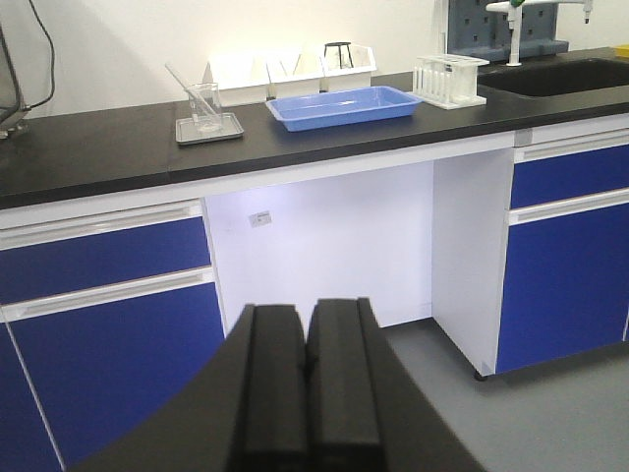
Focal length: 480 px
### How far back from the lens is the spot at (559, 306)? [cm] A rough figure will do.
Approx. 122 cm.

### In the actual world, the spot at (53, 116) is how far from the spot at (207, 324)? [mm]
Approx. 879 mm.

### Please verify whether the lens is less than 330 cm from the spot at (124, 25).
Yes.

